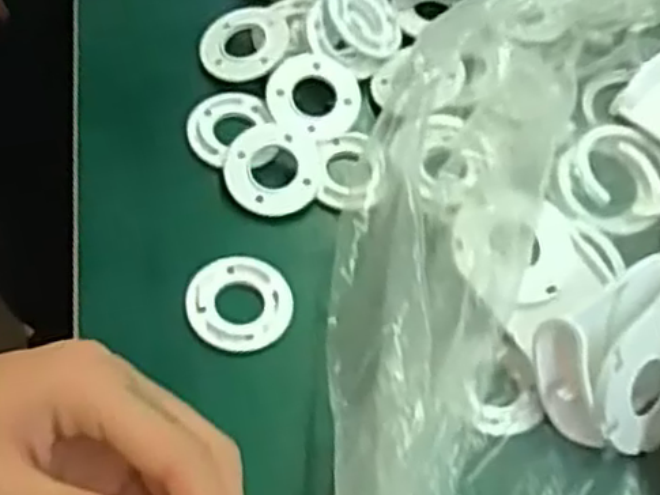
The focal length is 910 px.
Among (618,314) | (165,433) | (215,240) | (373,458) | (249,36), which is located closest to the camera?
(165,433)

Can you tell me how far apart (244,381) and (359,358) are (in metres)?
0.05

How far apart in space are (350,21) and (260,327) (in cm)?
16.9

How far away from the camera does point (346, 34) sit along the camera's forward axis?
0.46m

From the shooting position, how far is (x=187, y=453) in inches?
10.06

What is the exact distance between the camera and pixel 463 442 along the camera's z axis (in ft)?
1.17

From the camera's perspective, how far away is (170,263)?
0.39m

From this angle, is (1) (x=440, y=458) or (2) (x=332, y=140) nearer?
(1) (x=440, y=458)

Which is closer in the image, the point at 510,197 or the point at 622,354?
the point at 622,354

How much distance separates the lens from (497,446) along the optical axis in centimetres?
36.4

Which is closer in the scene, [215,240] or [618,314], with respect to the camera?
[618,314]

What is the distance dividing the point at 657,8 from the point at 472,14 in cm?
10.6

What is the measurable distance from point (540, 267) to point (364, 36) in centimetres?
14.7

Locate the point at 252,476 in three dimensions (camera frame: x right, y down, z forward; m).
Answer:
(-0.030, 0.089, 0.347)

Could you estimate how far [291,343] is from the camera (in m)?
0.39

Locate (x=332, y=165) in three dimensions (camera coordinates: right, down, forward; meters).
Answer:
(0.001, -0.039, 0.438)

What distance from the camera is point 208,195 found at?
0.42m

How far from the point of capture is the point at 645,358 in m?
0.36

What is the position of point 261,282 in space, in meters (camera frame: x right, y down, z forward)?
(-0.030, 0.015, 0.391)

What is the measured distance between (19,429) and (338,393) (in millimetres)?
133

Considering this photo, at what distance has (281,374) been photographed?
379 millimetres

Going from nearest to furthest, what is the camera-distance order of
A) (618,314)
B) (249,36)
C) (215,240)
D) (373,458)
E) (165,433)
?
(165,433)
(373,458)
(618,314)
(215,240)
(249,36)

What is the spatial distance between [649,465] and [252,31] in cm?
27.1
